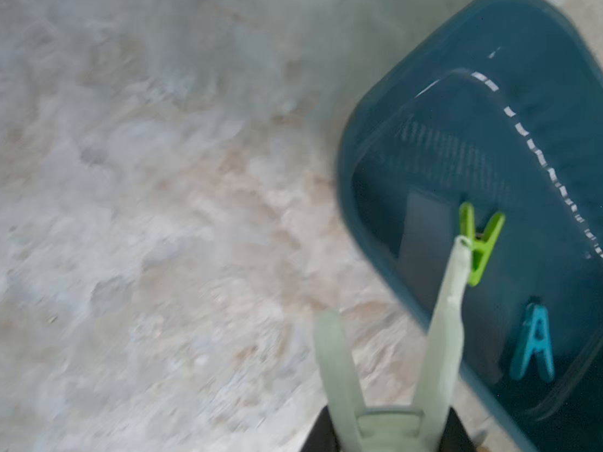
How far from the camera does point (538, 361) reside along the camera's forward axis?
22.6cm

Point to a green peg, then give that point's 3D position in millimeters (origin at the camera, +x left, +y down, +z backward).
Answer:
(482, 243), at (-115, 11, -215)

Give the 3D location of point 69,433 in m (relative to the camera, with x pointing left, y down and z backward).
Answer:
(0.105, 0.091, -0.206)

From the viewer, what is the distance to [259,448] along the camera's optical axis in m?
0.214

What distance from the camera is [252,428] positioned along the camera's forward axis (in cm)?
21.4

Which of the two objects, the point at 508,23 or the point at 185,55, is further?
the point at 185,55

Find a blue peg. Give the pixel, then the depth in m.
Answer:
(533,344), 0.219 m

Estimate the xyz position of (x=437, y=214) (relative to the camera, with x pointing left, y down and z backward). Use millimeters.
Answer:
(-87, -7, -221)

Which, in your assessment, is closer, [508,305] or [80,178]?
[80,178]

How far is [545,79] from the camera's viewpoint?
0.629ft

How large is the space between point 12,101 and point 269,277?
14.3 cm

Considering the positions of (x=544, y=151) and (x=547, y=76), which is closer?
(x=547, y=76)

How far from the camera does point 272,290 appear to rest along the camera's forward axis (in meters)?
0.214

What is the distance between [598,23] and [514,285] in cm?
20.8

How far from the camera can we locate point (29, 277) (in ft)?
0.670

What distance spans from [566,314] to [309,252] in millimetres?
188

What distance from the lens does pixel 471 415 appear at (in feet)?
0.740

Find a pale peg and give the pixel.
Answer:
(442, 328)

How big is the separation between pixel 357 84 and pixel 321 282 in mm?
114

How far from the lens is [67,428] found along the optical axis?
206 millimetres
